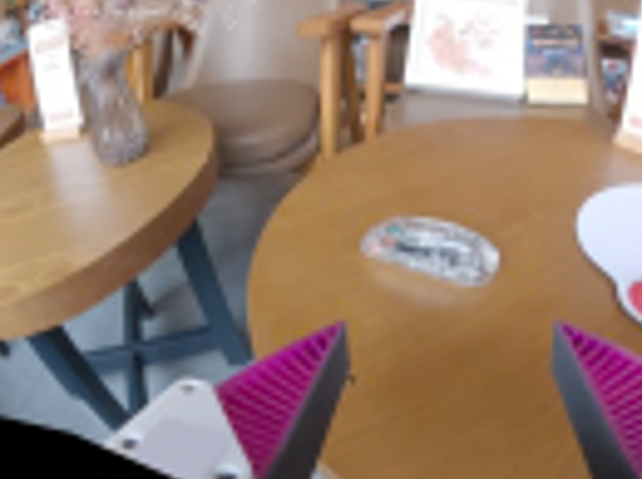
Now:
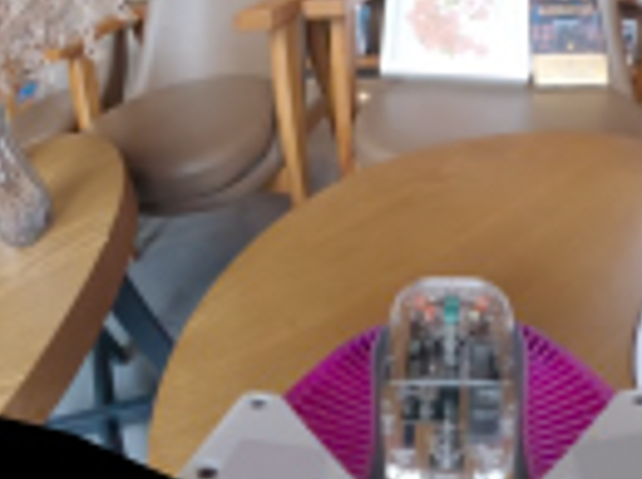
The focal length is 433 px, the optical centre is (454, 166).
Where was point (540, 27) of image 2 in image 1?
[534, 55]
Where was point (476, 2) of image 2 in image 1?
[483, 32]
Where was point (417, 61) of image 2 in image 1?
[434, 77]
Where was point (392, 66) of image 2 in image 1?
[414, 79]
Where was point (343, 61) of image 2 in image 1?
[375, 72]
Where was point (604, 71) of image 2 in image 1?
[584, 93]
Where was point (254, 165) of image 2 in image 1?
[297, 146]
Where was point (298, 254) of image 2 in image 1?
[361, 166]
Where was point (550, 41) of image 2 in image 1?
[541, 67]
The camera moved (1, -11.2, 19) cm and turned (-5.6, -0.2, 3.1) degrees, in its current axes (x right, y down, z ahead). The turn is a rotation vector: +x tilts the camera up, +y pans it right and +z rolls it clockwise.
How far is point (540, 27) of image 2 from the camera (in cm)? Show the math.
Match in image 1: (534, 55)
Lens distortion: too large to triangulate
Depth ≈ 84.7 cm
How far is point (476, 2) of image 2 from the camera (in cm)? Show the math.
Match in image 1: (483, 32)
Lens distortion: too large to triangulate
Depth ≈ 84.6 cm
